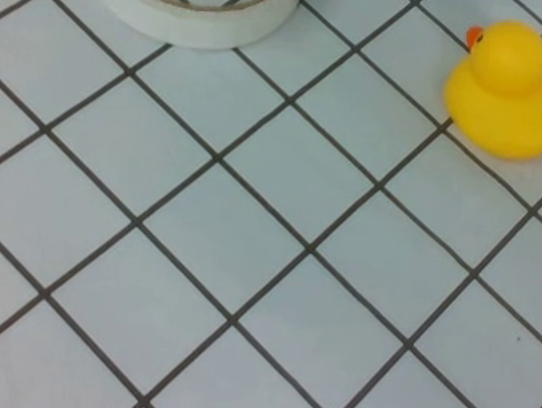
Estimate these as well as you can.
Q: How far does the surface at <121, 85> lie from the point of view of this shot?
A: Approximately 35.8 cm
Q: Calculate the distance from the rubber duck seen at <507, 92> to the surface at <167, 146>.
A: Approximately 12.8 cm
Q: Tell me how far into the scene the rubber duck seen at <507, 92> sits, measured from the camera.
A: Approximately 36.0 cm
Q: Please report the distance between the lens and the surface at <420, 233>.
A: Approximately 35.7 cm
